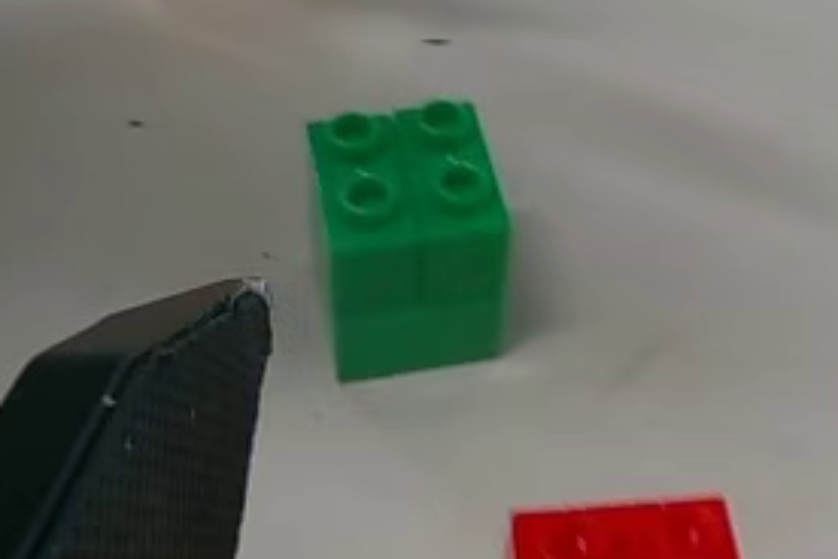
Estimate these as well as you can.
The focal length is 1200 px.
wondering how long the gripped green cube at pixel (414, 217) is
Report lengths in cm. about 4.4 cm
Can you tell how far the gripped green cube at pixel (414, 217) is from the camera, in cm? about 19.7 cm
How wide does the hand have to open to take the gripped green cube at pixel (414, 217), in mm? about 30 mm
